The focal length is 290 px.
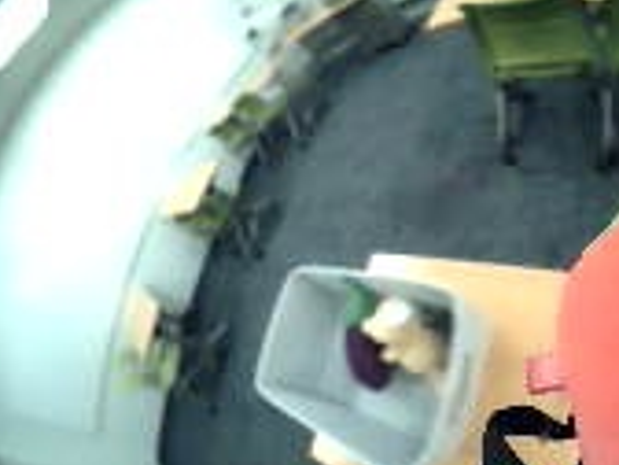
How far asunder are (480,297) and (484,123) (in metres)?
1.46

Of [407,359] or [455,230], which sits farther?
[455,230]

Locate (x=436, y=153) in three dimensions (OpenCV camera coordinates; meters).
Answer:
(0.736, -0.484, 1.568)

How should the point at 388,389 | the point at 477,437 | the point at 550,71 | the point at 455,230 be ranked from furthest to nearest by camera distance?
the point at 455,230, the point at 550,71, the point at 388,389, the point at 477,437

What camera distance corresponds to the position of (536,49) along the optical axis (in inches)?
31.65

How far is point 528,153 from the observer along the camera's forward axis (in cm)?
116.5

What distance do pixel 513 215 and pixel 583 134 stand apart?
59.7 cm

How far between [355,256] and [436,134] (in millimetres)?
913

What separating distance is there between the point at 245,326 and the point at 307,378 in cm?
166.1

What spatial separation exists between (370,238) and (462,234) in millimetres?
536

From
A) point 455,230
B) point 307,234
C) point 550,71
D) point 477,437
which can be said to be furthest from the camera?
point 307,234

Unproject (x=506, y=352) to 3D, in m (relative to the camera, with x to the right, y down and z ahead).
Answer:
(0.281, 0.168, 0.327)

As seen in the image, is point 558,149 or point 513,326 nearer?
point 513,326

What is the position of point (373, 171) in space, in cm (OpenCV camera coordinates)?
(42.1, -41.1, 185.7)

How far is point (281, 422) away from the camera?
146.3 centimetres

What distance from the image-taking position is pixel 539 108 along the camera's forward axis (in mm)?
1208

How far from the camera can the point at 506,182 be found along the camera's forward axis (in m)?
1.19

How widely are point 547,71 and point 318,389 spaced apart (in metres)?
1.40

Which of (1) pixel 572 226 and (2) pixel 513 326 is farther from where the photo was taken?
(1) pixel 572 226

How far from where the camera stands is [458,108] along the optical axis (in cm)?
160.3

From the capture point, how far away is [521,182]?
1136 mm

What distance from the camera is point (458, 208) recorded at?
1.32 metres

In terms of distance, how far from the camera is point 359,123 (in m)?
2.23
